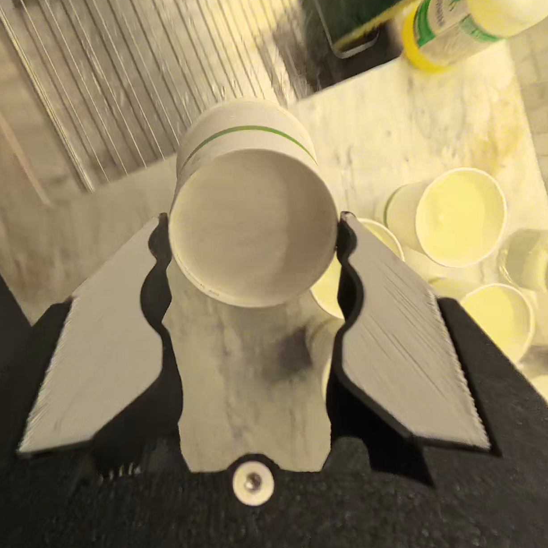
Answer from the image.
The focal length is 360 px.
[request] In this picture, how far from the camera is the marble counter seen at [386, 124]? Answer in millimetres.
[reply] Roughly 407 mm.
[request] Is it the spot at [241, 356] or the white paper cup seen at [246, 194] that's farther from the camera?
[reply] Looks like the spot at [241, 356].
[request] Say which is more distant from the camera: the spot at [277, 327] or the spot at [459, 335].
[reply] I'd go with the spot at [277, 327].
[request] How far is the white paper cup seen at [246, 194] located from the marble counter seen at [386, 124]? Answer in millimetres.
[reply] Straight line: 344 mm.
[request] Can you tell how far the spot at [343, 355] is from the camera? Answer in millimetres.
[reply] 78 mm or so.
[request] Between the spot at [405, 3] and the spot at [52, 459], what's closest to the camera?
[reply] I'd say the spot at [52, 459].
